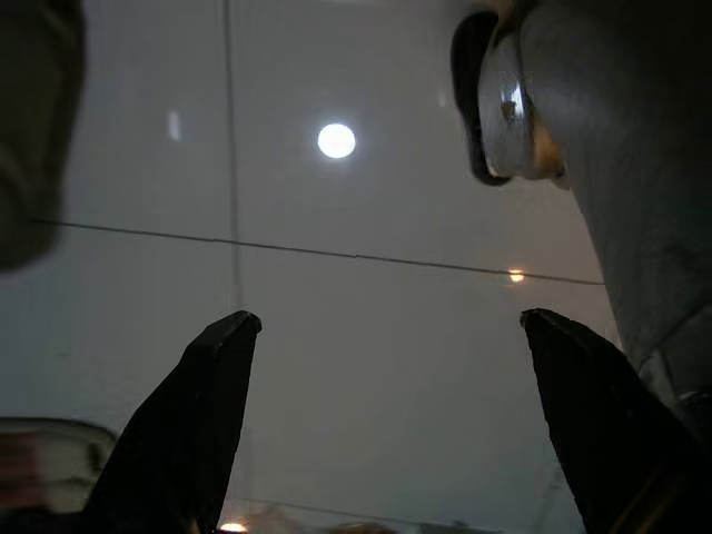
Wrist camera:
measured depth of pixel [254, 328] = 4.2 in
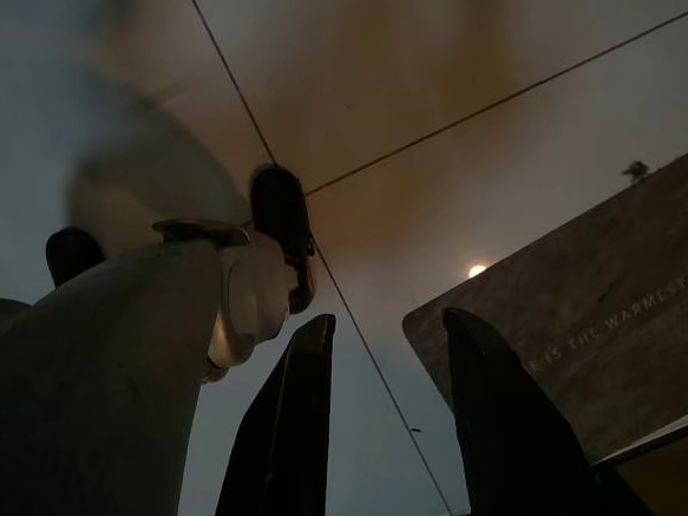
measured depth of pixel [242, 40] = 21.2 in
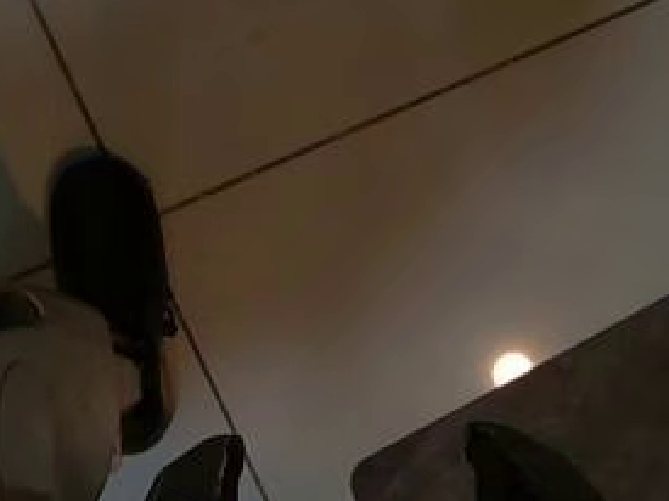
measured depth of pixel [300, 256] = 23.7 in
